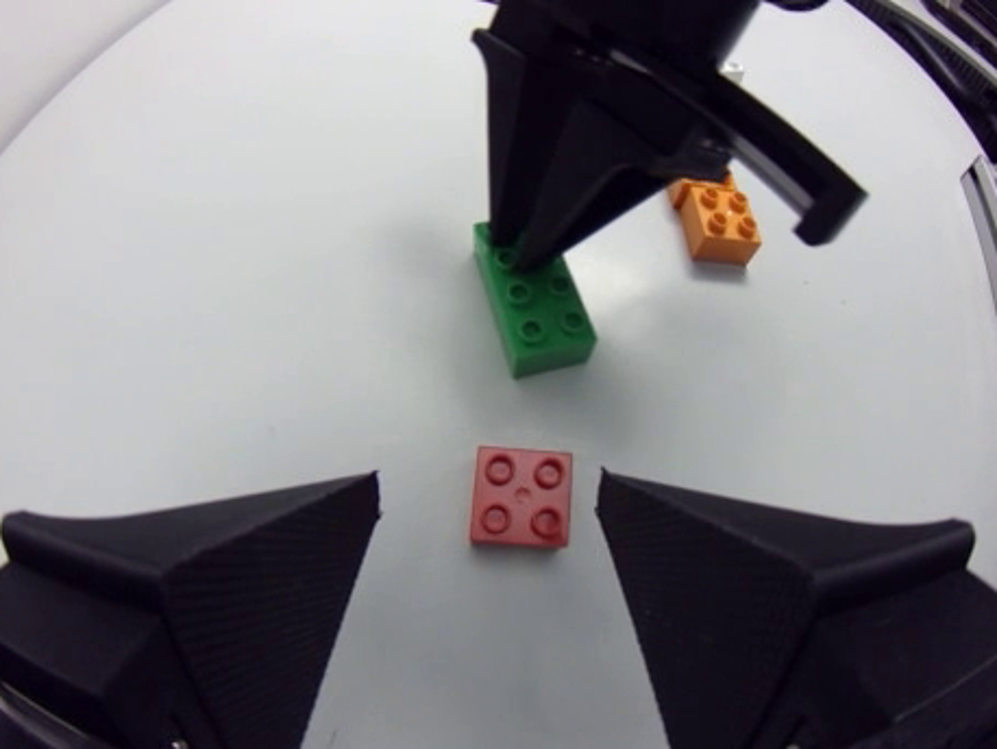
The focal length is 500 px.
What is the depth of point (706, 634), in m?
0.069
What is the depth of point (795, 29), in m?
0.361
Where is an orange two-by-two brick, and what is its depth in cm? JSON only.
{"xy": [712, 205], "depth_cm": 20.7}
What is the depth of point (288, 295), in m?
0.205
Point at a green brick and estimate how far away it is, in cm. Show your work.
Pixel: (534, 297)
Edges: (492, 305), (571, 280)
Apparent size = √((571 − 492)² + (305 − 280)²) = 83 px
Actual size ≈ 3.2 cm
Distance from the camera = focal length × actual size / apparent size = 500 × 3.2 / 83 = 19.3 cm
